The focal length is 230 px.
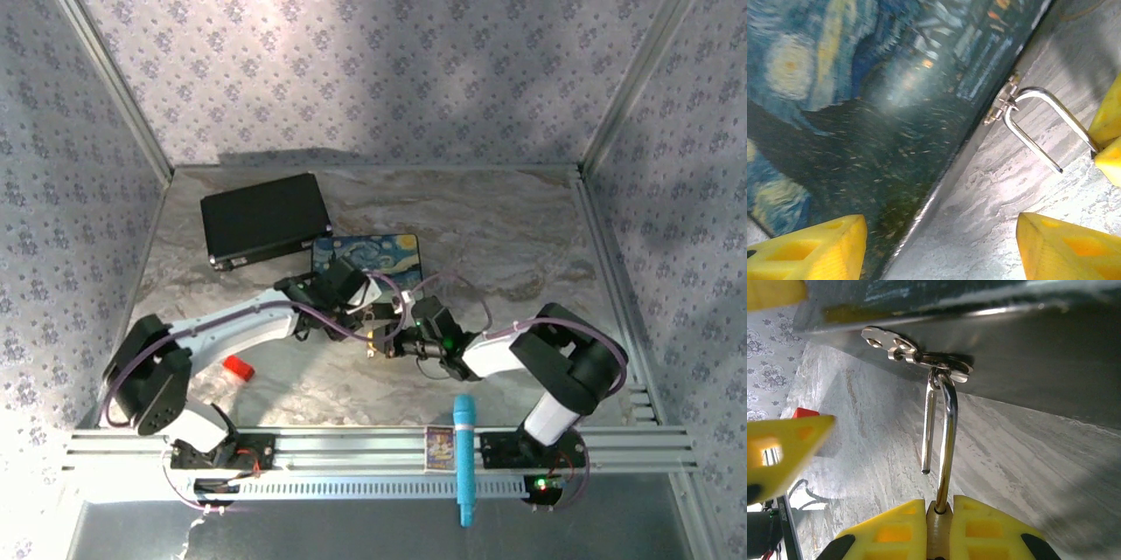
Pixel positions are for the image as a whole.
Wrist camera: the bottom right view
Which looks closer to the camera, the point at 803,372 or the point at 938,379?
the point at 938,379

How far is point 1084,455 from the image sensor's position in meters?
0.09

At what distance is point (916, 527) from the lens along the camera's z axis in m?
0.07

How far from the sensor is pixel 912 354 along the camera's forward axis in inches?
2.86

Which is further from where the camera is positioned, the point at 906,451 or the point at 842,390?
the point at 842,390

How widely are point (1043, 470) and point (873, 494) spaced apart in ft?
0.45

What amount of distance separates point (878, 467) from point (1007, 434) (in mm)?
119

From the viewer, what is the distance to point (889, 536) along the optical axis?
0.232ft

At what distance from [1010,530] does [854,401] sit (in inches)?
9.14

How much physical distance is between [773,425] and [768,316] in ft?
1.88

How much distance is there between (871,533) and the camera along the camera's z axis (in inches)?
2.48

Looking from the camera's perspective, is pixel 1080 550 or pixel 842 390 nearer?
pixel 1080 550

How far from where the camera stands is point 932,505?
0.08 m

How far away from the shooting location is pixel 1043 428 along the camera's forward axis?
104mm

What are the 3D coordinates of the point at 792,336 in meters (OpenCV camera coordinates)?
(-0.337, -0.198, 0.534)

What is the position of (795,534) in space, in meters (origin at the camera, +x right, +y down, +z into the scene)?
(-0.180, 0.149, 0.293)

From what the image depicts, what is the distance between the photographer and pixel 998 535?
0.06 metres

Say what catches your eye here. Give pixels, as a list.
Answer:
- metal hasp [896,349]
